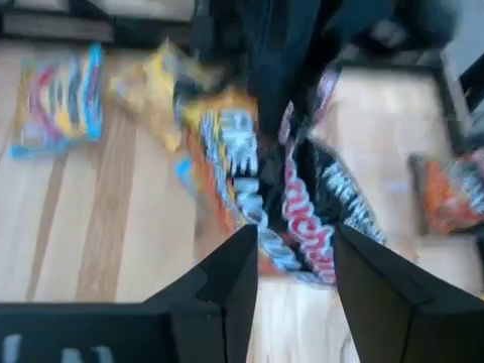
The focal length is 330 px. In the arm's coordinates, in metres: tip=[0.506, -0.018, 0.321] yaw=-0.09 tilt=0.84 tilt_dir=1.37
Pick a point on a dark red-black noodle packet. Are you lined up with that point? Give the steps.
Dark red-black noodle packet: at (318, 216)
Where the gripper would land if lowered vertically: (240, 318)
Offset right in the picture: about 0.025 m
Offset up in the picture: about 0.028 m
Picture right, in the arm's axes = (cos(yaw), sin(yaw)) = (cos(-0.09), sin(-0.09)) = (0.996, -0.090)
Picture up, in the arm's axes = (-sin(yaw), cos(yaw)) = (0.090, 0.996)
Move = offset right * picture right + offset up * picture up = 0.025 * (0.996, -0.090) + 0.028 * (0.090, 0.996) = (0.027, 0.026) m
New position = tip + move = (0.506, -0.018) + (0.027, 0.026) = (0.533, 0.008) m
Distance to move = sqrt(0.027^2 + 0.026^2) = 0.037 m
Lined up (within 0.02 m)? 0.037 >= 0.02, so no
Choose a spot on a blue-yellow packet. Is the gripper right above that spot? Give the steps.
Blue-yellow packet: at (55, 96)
Where the gripper would land if lowered vertically: (240, 318)
Offset right in the picture: about -0.252 m
Offset up in the picture: about 0.253 m
Picture right, in the arm's axes = (cos(yaw), sin(yaw)) = (cos(-0.09), sin(-0.09)) = (0.996, -0.090)
Picture up, in the arm's axes = (-sin(yaw), cos(yaw)) = (0.090, 0.996)
Move = offset right * picture right + offset up * picture up = -0.252 * (0.996, -0.090) + 0.253 * (0.090, 0.996) = (-0.228, 0.275) m
New position = tip + move = (0.506, -0.018) + (-0.228, 0.275) = (0.278, 0.257) m
Distance to move = sqrt((-0.228)^2 + 0.275^2) = 0.357 m
Lined up (within 0.02 m)? 0.357 >= 0.02, so no
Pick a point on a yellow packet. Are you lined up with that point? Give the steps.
Yellow packet: at (152, 75)
Where the gripper would land if lowered vertically: (240, 318)
Offset right in the picture: about -0.142 m
Offset up in the picture: about 0.318 m
Picture right, in the arm's axes = (cos(yaw), sin(yaw)) = (cos(-0.09), sin(-0.09)) = (0.996, -0.090)
Picture up, in the arm's axes = (-sin(yaw), cos(yaw)) = (0.090, 0.996)
Move = offset right * picture right + offset up * picture up = -0.142 * (0.996, -0.090) + 0.318 * (0.090, 0.996) = (-0.113, 0.330) m
New position = tip + move = (0.506, -0.018) + (-0.113, 0.330) = (0.393, 0.312) m
Distance to move = sqrt((-0.113)^2 + 0.330^2) = 0.349 m
Lined up (within 0.02 m)? 0.349 >= 0.02, so no
